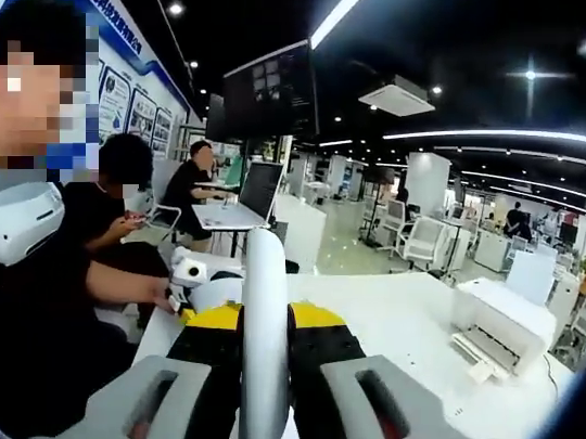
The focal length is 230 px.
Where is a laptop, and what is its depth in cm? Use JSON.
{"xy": [242, 198], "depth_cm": 114.2}
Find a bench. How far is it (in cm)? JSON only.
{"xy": [394, 318], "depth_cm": 55.6}
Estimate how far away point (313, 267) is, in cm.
233.9
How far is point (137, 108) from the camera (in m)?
2.457
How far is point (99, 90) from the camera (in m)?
1.491
